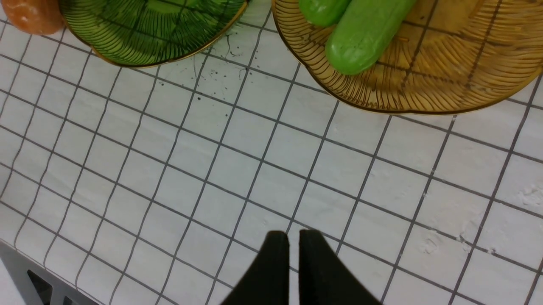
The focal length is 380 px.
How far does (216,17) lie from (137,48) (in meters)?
0.095

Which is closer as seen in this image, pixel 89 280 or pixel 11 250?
pixel 89 280

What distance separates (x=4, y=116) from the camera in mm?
471

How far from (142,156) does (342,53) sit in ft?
0.758

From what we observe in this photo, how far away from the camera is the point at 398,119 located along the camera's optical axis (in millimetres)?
340

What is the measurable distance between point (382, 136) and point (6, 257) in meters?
0.463

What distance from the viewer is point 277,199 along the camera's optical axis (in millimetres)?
363

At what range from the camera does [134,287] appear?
39.3 cm

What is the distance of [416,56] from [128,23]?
0.305m

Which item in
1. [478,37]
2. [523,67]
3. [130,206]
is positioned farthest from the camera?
[130,206]

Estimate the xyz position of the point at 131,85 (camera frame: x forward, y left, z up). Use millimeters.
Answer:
(419, 161, 80)

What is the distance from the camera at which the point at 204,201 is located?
38.1 centimetres

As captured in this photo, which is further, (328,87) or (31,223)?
(31,223)

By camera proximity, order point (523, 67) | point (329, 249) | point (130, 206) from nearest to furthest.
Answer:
point (329, 249), point (523, 67), point (130, 206)

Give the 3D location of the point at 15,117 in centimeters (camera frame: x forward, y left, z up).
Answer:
(46.5, 31.8, 5.0)

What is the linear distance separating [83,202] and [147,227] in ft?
0.283

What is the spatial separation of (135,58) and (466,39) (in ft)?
1.053

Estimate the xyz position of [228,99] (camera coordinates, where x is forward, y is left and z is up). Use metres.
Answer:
(0.386, 0.052, 0.060)

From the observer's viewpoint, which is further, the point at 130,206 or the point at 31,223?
the point at 31,223

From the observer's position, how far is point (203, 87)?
394mm

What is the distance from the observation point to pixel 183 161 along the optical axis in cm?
39.2

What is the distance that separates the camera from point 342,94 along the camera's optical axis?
32.7cm

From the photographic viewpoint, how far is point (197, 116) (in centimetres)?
39.3
